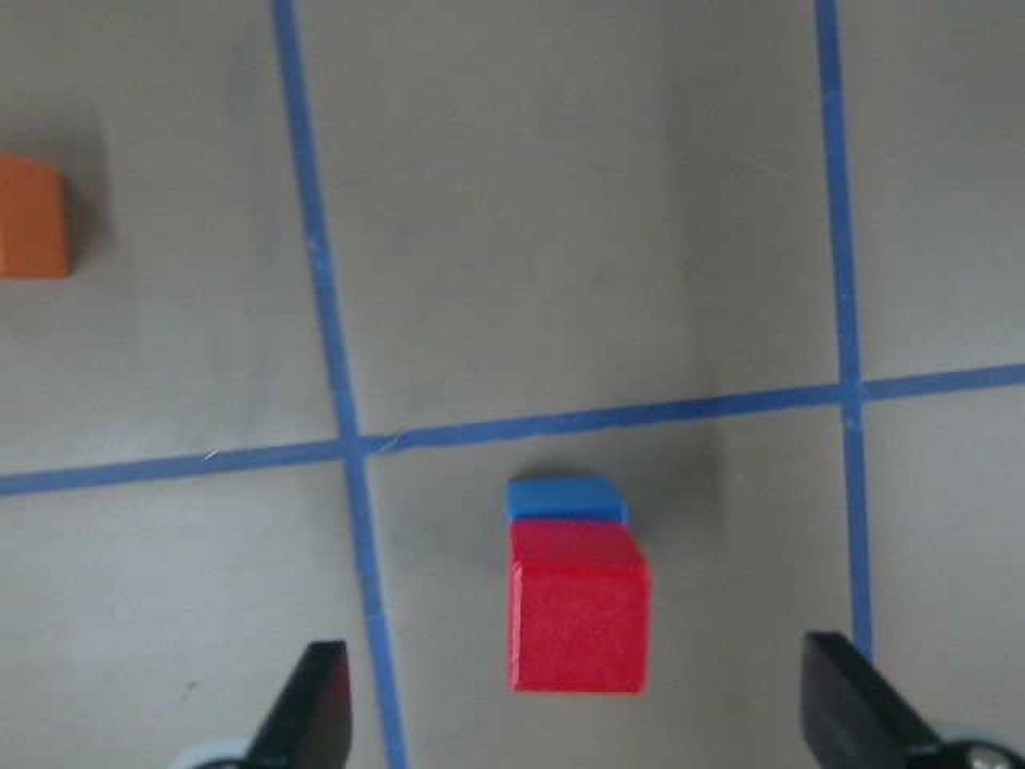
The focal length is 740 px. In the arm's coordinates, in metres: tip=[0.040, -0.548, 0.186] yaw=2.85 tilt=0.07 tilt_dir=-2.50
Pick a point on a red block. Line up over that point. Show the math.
Red block: pixel (578, 572)
Going straight down, the gripper lands at: (531, 501)
Gap right in the picture ≈ 0.013 m
Gap up in the picture ≈ -0.014 m
Picture right, in the arm's axes = (cos(yaw), sin(yaw)) = (cos(2.85), sin(2.85)) = (-0.958, 0.287)
Picture up, in the arm's axes = (-sin(yaw), cos(yaw)) = (-0.287, -0.958)
Move = gap right × picture right + gap up × picture up = 0.013 × (-0.958, 0.287) + (-0.014) × (-0.287, -0.958) = (-0.008, 0.017) m
New position = tip + move = (0.040, -0.548) + (-0.008, 0.017) = (0.032, -0.531) m
Distance to move = √((-0.008)² + 0.017²) = 0.019 m
Already lined up (within 0.02 m)? 0.019 < 0.02, so yes
